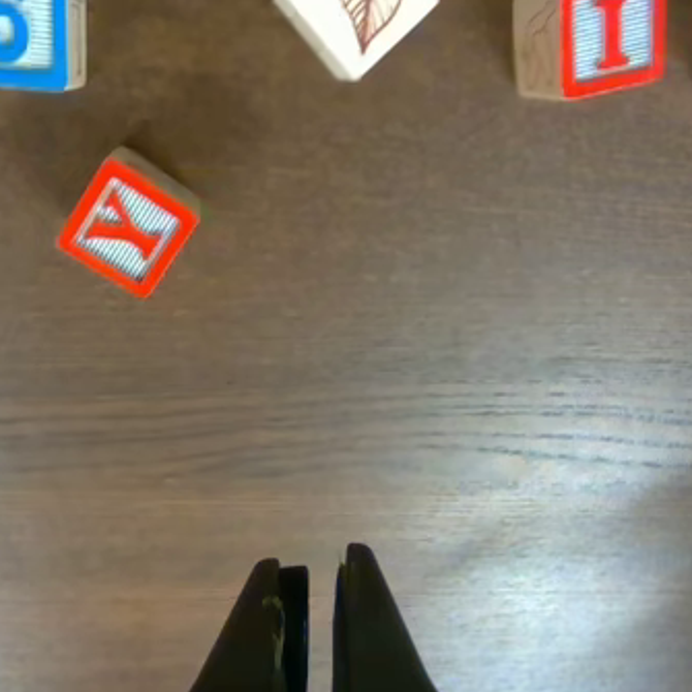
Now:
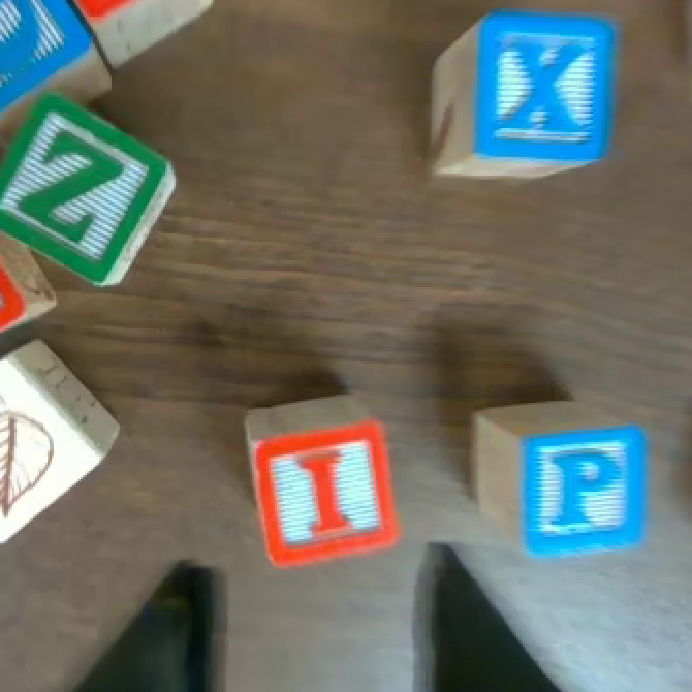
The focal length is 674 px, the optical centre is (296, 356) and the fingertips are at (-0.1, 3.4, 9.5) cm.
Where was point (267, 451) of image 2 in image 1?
out of view
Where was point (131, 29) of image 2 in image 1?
out of view
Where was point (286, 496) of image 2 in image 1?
[580, 36]
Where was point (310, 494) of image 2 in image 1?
[600, 34]
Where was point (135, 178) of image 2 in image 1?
out of view
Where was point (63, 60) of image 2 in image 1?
out of view
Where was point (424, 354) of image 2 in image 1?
out of view
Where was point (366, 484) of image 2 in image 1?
[644, 24]
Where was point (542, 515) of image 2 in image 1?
out of view
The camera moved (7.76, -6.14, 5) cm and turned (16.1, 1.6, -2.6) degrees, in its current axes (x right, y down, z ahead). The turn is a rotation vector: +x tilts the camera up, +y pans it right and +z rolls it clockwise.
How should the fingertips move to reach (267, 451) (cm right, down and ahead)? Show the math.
Same point in image 1: out of view, so can't triangulate
Depth by eye: about 15.0 cm
Right of the camera = (x - centre x) * depth / focal length = (267 - 296) * 15.0 / 674 = -0.6 cm
Down from the camera = (y - centre y) * depth / focal length = (451 - 356) * 15.0 / 674 = 2.1 cm
From the fingertips = (right, down, depth) - fingertips = (-0.6, 2.1, 15.0) - (-0.1, 3.4, 9.5) = (-0.5, -1.3, 5.5) cm
Between the fingers? no
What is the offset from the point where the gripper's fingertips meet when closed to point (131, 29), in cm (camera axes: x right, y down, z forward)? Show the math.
Same point in image 1: out of view, so can't triangulate
Depth by eye: about 14.7 cm
Right of the camera = (x - centre x) * depth / focal length = (131 - 296) * 14.7 / 674 = -3.6 cm
Down from the camera = (y - centre y) * depth / focal length = (29 - 356) * 14.7 / 674 = -7.1 cm
From the fingertips = (right, down, depth) - fingertips = (-3.6, -7.1, 14.7) - (-0.1, 3.4, 9.5) = (-3.5, -10.5, 5.2) cm
Between the fingers? no
